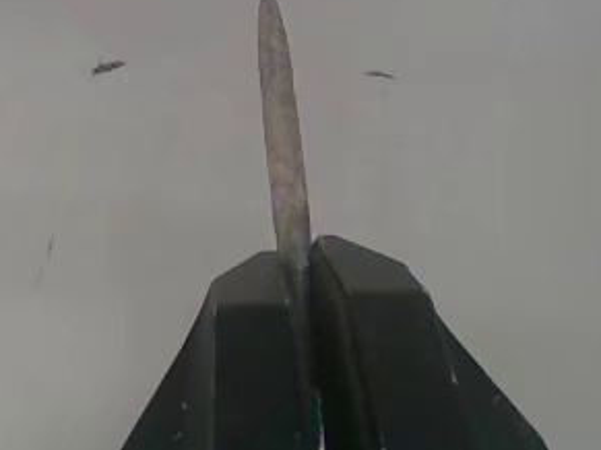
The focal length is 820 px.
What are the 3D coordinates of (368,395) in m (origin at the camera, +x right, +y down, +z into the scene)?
(0.005, 0.014, 0.068)

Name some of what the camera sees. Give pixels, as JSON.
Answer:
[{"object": "lace", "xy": [275, 126]}]

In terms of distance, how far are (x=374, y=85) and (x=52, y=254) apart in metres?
0.075

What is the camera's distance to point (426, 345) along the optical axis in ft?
0.240

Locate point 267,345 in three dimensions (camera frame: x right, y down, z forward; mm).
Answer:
(-3, 11, 72)

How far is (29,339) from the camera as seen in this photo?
14.0 cm

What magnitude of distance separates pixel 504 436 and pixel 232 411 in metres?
0.022

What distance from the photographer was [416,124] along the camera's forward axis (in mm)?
169

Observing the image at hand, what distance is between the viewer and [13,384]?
0.136 metres

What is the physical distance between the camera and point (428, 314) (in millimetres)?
77

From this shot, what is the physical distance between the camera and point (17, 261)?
148mm

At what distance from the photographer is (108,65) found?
0.561 ft

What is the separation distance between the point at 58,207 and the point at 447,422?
0.349ft

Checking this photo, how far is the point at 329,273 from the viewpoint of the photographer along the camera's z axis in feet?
0.279
